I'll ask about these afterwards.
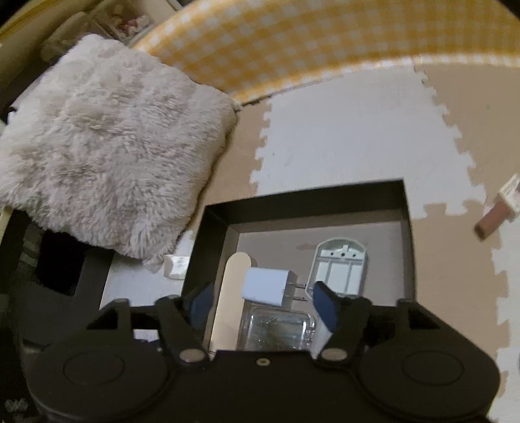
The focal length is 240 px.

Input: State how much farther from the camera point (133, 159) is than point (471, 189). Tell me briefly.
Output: About 9.9cm.
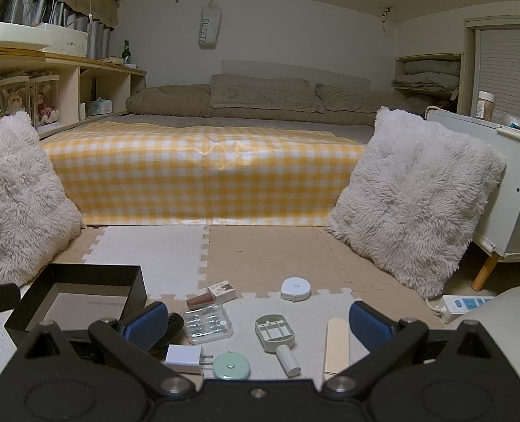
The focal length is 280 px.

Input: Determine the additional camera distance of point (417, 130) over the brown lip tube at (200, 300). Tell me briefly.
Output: 9.8cm behind.
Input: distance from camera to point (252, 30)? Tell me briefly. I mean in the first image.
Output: Around 29.4cm.
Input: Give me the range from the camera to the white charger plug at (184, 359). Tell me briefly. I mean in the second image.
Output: About 32.1cm.
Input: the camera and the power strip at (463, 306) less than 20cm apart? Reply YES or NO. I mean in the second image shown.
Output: NO
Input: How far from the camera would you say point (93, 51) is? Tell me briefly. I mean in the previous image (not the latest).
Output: Roughly 24.4cm.
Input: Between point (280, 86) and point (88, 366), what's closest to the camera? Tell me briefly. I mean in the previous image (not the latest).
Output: Point (88, 366) is nearer the lens.
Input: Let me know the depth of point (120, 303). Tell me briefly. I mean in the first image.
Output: I'd estimate 7.8cm.
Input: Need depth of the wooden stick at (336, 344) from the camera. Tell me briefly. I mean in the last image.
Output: Looks like 37.1cm.
